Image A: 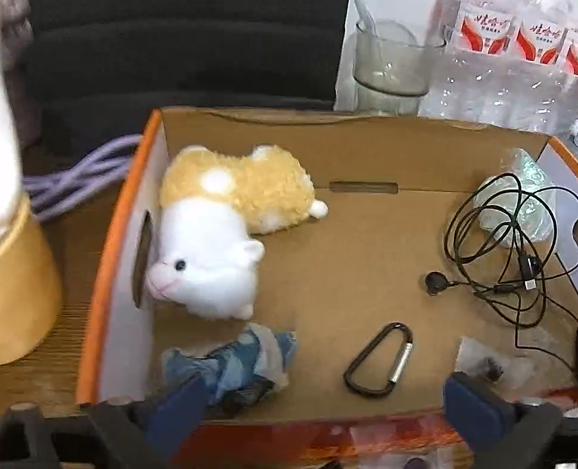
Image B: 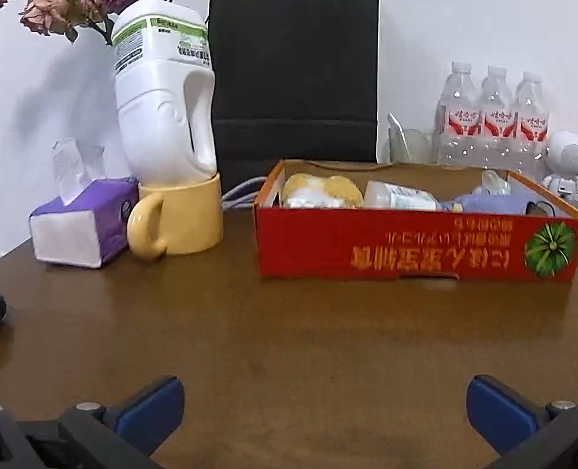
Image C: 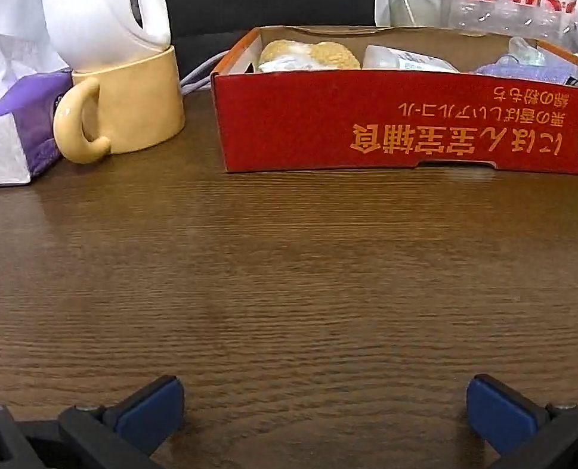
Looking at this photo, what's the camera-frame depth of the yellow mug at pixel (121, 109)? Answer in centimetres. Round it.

34 cm

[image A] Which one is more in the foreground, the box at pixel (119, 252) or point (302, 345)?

The box at pixel (119, 252)

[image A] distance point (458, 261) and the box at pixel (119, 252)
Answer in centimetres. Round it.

22 cm

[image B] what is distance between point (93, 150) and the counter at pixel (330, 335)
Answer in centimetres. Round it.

38 cm

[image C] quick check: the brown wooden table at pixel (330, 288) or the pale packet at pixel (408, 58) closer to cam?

The brown wooden table

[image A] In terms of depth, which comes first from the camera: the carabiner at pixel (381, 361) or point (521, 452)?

Point (521, 452)

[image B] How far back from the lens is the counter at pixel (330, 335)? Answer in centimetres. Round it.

33 cm

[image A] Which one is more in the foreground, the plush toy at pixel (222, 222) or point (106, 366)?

Point (106, 366)

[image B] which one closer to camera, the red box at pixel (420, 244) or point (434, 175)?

The red box at pixel (420, 244)

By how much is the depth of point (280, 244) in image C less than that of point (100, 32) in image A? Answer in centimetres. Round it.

7 cm

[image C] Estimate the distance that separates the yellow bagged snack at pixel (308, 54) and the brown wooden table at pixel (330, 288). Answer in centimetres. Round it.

28 cm

